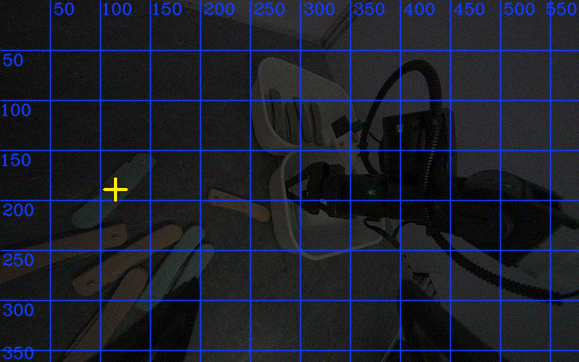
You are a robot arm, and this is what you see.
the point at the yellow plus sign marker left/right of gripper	left
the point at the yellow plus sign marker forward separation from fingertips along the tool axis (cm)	13.7
